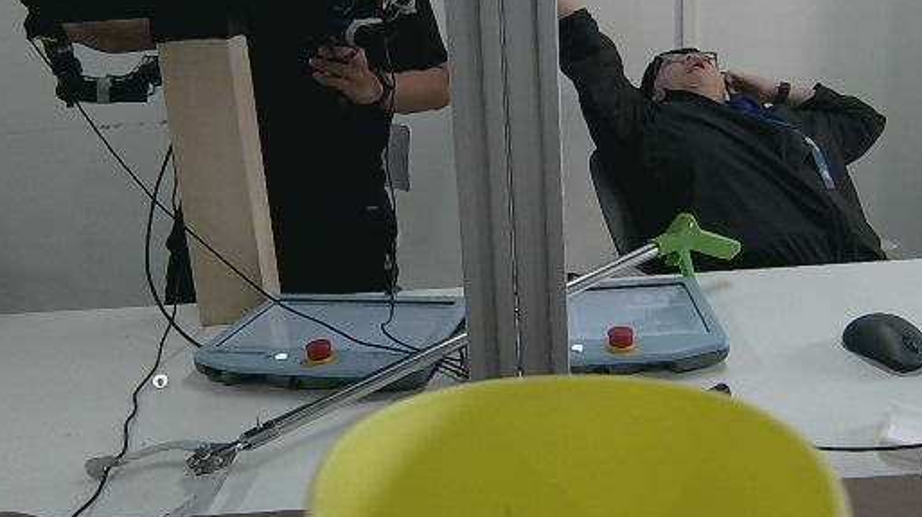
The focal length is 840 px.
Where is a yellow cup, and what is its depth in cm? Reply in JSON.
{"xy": [590, 498], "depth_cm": 13.9}
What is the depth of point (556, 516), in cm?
13.9
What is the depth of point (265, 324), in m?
1.084
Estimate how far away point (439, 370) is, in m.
0.969
